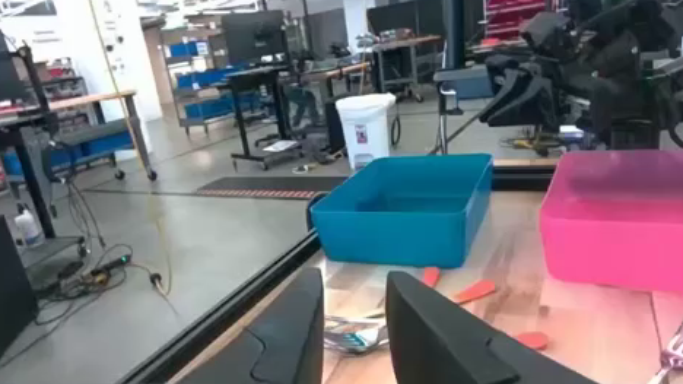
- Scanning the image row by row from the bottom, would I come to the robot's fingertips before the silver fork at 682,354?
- no
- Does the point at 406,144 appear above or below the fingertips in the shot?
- above
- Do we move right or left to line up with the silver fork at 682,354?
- right
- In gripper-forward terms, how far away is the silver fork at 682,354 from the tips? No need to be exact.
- 19 centimeters
